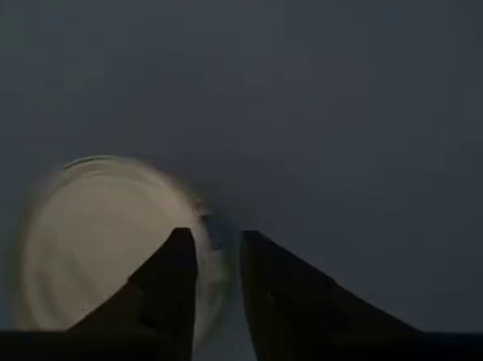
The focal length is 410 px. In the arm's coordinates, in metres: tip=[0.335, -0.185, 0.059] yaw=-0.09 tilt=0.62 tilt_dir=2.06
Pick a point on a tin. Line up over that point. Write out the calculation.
Tin: at (103, 245)
Where the gripper would land: (265, 247)
Gap right in the picture ≈ -0.050 m
Gap up in the picture ≈ 0.001 m
Picture right, in the arm's axes = (cos(yaw), sin(yaw)) = (cos(-0.09), sin(-0.09)) = (0.996, -0.090)
Picture up, in the arm's axes = (-sin(yaw), cos(yaw)) = (0.090, 0.996)
Move = gap right * picture right + gap up * picture up = -0.050 * (0.996, -0.090) + 0.001 * (0.090, 0.996) = (-0.050, 0.005) m
Target = tip + move = (0.335, -0.185) + (-0.050, 0.005) = (0.285, -0.180) m
Distance to move = sqrt((-0.050)^2 + 0.005^2) = 0.050 m
Lined up before moving (within 0.02 m)? 0.050 >= 0.02, so no
